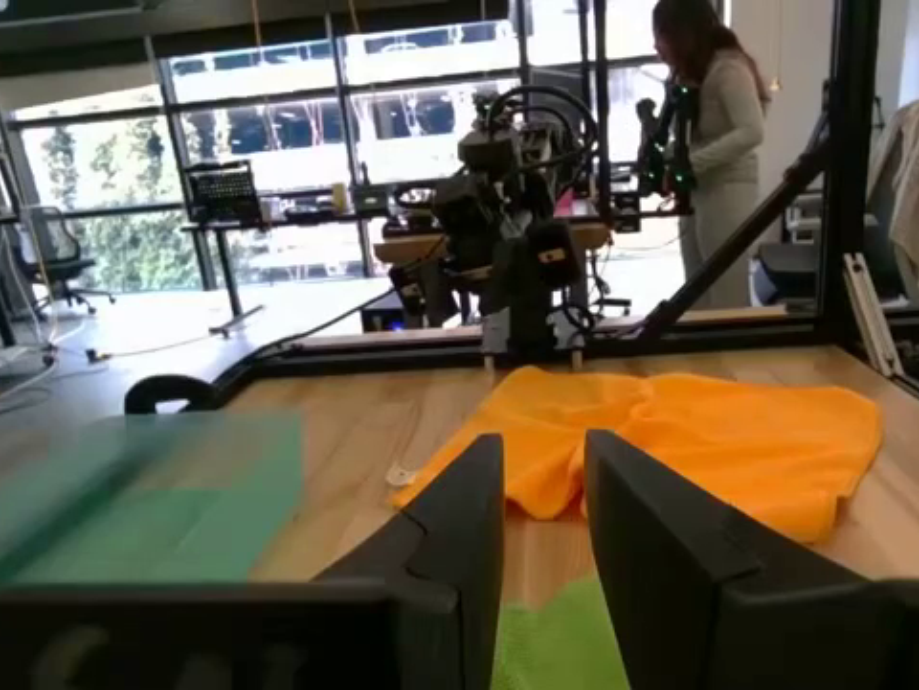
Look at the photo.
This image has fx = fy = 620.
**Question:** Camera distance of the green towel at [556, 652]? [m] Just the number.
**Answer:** 0.314

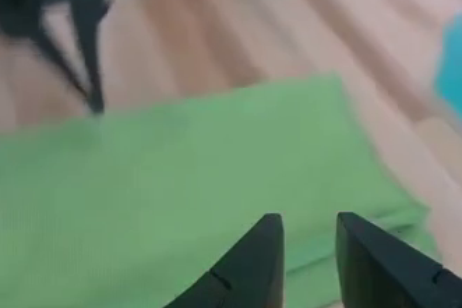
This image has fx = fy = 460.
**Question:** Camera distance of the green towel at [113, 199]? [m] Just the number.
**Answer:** 0.324

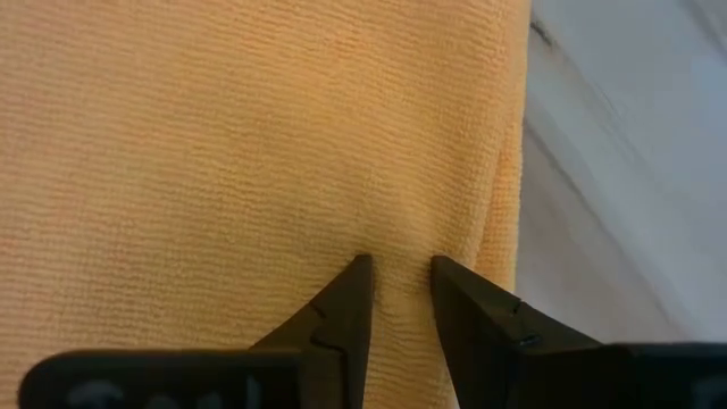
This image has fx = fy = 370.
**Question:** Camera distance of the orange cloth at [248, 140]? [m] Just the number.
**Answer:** 0.102

